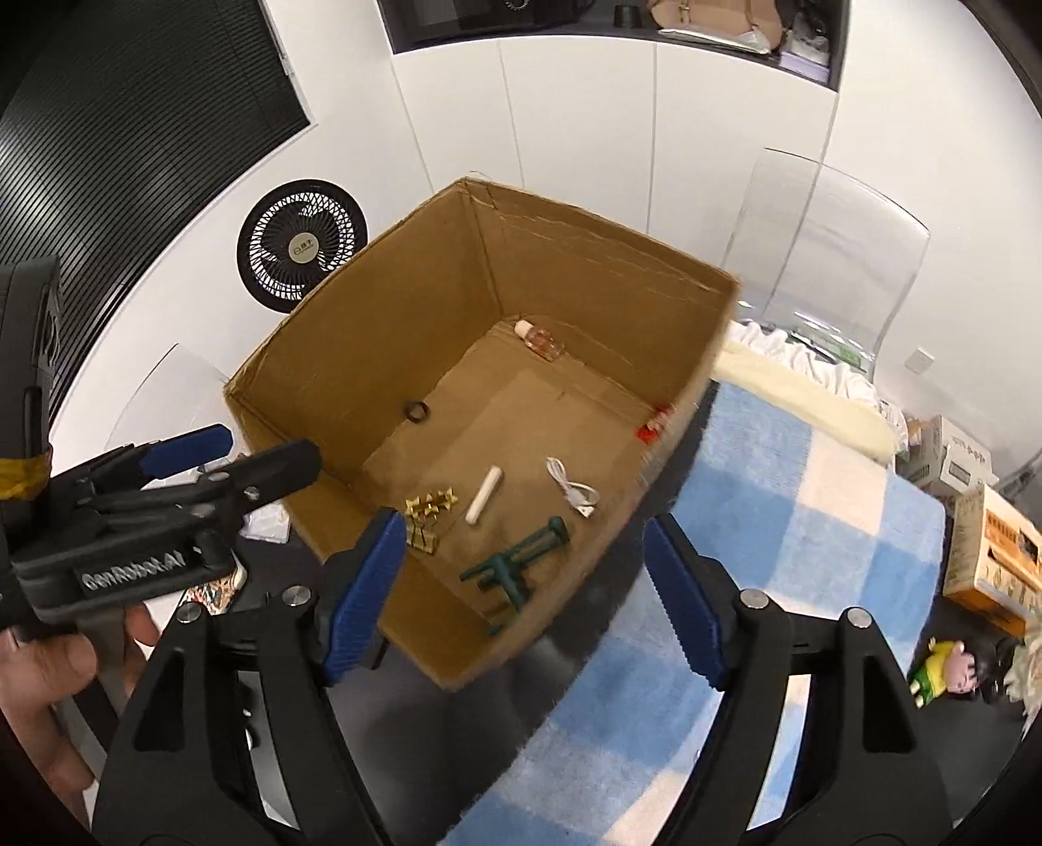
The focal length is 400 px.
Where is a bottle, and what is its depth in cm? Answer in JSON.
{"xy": [537, 339], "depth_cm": 46.0}
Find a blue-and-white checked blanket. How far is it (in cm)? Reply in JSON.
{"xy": [805, 521], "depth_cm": 33.0}
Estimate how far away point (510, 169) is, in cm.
111.7
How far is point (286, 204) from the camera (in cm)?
48.4
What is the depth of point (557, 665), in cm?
31.1
